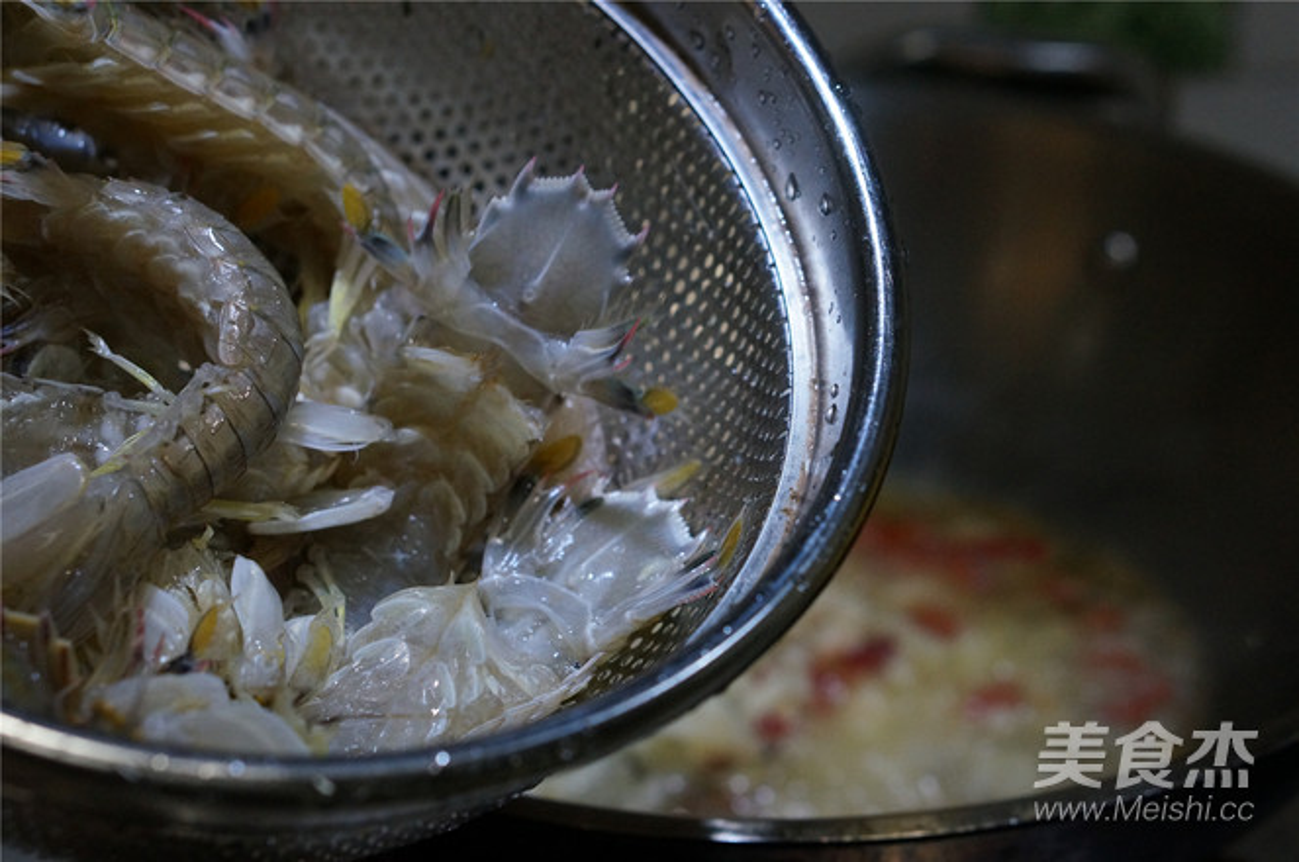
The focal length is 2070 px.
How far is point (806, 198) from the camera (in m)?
0.403
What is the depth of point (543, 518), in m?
0.403
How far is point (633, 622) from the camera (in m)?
0.374
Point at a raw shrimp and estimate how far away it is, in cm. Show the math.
Pixel: (514, 620)
Endpoints: (326, 725), (682, 522)
Span in the image = sqrt((682 - 326)**2 + (725 - 522)**2) = 410 px
Actual span ~ 7.5 cm
Depth = focal length * actual span / span in the image = 2070 * 7.5 / 410 = 37.9 cm
